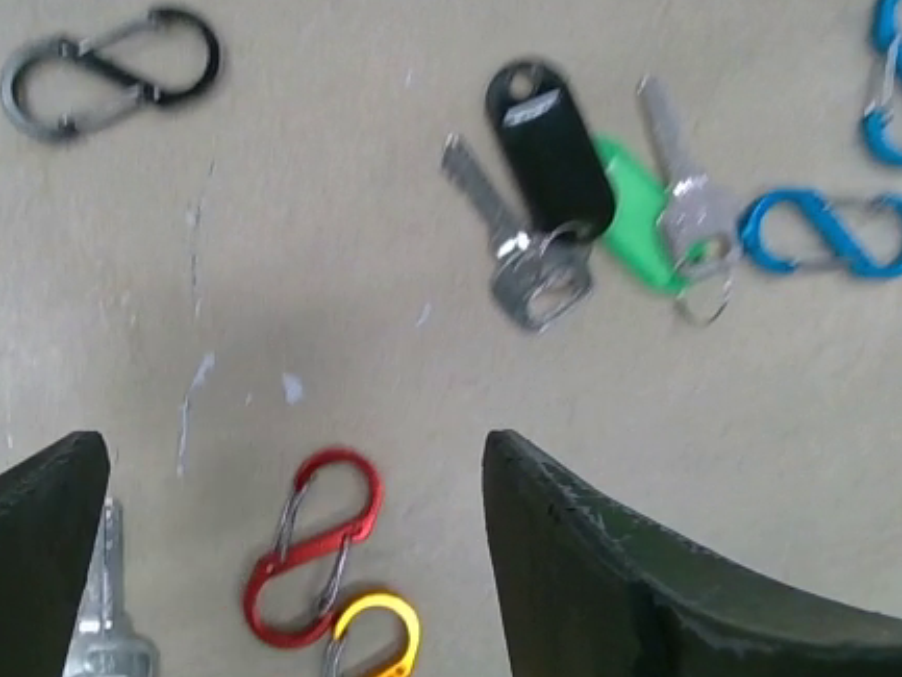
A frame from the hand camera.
To get the red clip at 282,557 sliding toward the black clip at 73,51, which side of it do I hit, left or right, camera view? Answer: right
To touch the black clip at 73,51 and then the red clip at 282,557, should the gripper travel to the right or left? Answer: right
A caption banner slides in from one edge of the photo. From which edge, bottom or top, must it come to cover the black clip at 73,51 before the red clip at 282,557? Answer: top
